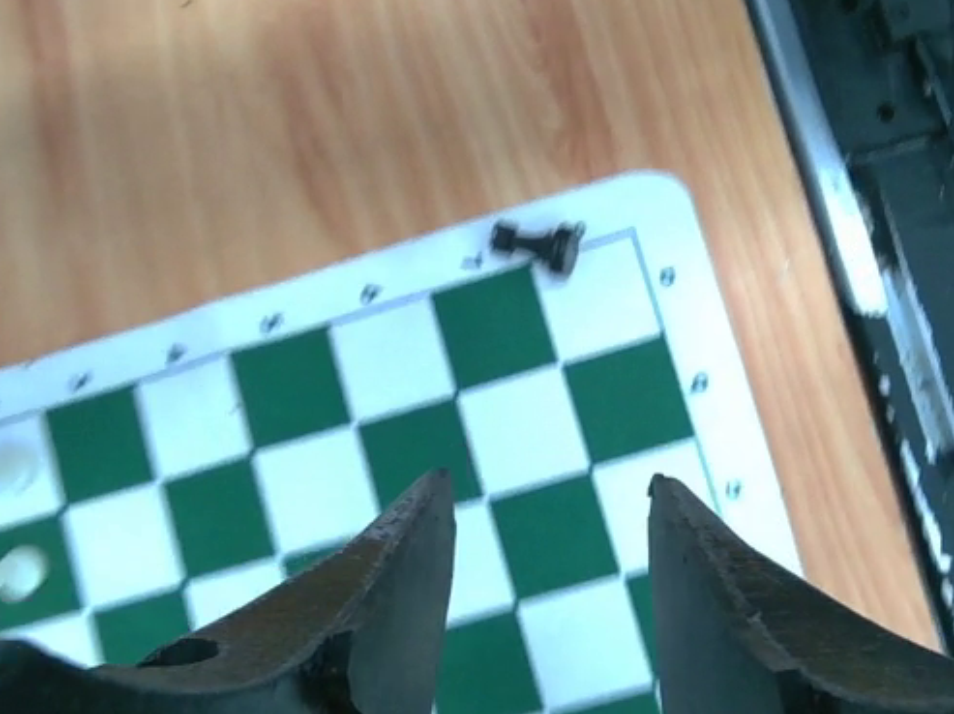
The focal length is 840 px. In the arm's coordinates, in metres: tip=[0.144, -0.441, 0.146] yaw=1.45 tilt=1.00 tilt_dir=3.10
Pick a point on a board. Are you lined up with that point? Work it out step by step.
Board: pixel (221, 434)
Where the gripper would land if lowered vertically: (597, 486)
Error right in the picture ≈ -0.132 m
Error up in the picture ≈ 0.016 m
Picture right, in the arm's axes = (cos(yaw), sin(yaw)) = (cos(1.45), sin(1.45)) = (0.121, 0.993)
Picture up, in the arm's axes = (-sin(yaw), cos(yaw)) = (-0.993, 0.121)
Move = error right × picture right + error up × picture up = -0.132 × (0.121, 0.993) + 0.016 × (-0.993, 0.121) = (-0.032, -0.129) m
Goal = tip + move = (0.144, -0.441) + (-0.032, -0.129) = (0.112, -0.570) m
Distance to move = √((-0.032)² + (-0.129)²) = 0.133 m
Lined up (within 0.02 m)? 0.133 ≥ 0.02, so no
